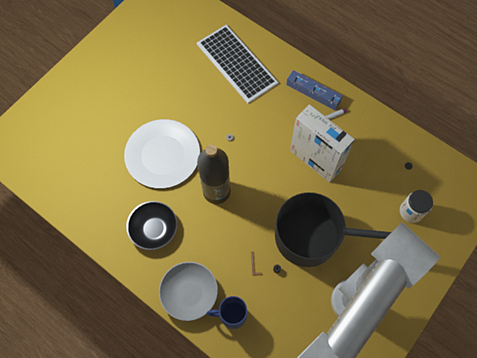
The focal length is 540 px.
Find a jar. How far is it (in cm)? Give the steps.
Pixel: (416, 206)
Opposite edges: (404, 218), (428, 193)
Span in pixels = √((428 − 404)² + (218 − 193)²) = 35 px
Physical span ≈ 10.8 cm
Depth = focal length × physical span / span in pixels = 540 × 10.8 / 35 = 166.6 cm
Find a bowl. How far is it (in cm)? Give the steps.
Pixel: (188, 291)
Opposite edges: (167, 312), (208, 270)
Span in pixels = √((208 − 167)² + (312 − 270)²) = 59 px
Physical span ≈ 16.7 cm
Depth = focal length × physical span / span in pixels = 540 × 16.7 / 59 = 152.8 cm
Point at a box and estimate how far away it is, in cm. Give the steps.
Pixel: (314, 90)
Opposite edges: (288, 77), (339, 103)
Span in pixels = √((339 − 288)² + (103 − 77)²) = 57 px
Physical span ≈ 19.0 cm
Depth = focal length × physical span / span in pixels = 540 × 19.0 / 57 = 180.0 cm
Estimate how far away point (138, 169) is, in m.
1.721
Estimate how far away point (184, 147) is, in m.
1.755
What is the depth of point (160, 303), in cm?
157.4
